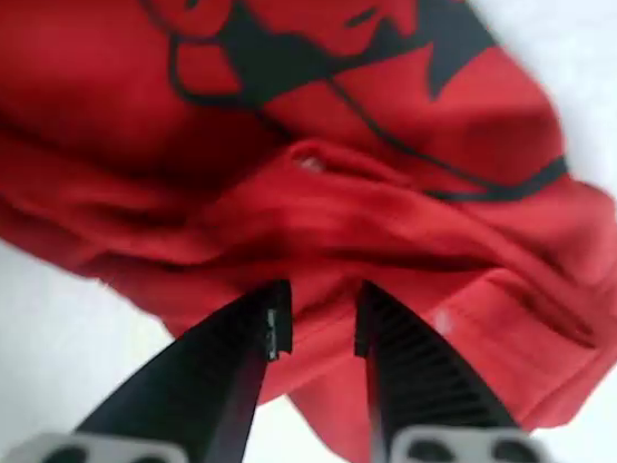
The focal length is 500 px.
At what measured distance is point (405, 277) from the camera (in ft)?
0.479

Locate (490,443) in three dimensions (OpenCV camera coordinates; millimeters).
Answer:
(27, 32, 78)

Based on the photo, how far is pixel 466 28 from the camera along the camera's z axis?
130 mm

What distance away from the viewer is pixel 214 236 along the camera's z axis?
0.138 m

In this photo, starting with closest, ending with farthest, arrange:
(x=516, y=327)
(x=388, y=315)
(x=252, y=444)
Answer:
1. (x=388, y=315)
2. (x=516, y=327)
3. (x=252, y=444)

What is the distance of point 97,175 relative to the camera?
13.0cm

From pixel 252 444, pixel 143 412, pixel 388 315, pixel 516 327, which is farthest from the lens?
pixel 252 444

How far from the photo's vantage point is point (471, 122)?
0.442ft

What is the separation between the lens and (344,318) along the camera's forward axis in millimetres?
147

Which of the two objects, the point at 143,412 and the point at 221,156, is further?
the point at 221,156

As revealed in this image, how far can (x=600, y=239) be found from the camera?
0.142m

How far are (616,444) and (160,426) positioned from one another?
0.191m

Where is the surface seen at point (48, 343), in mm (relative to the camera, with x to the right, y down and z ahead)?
(-88, 38, 173)

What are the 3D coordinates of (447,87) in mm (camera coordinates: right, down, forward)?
(36, -38, 133)

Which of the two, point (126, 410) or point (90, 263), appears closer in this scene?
point (126, 410)

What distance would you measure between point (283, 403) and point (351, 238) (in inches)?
2.98

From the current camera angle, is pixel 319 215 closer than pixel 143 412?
No

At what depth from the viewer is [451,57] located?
0.132 metres

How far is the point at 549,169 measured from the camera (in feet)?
0.448

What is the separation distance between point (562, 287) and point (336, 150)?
0.077 metres

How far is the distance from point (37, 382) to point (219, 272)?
9.1 cm

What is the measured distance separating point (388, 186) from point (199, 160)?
51mm

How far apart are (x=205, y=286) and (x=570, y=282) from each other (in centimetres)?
10.5
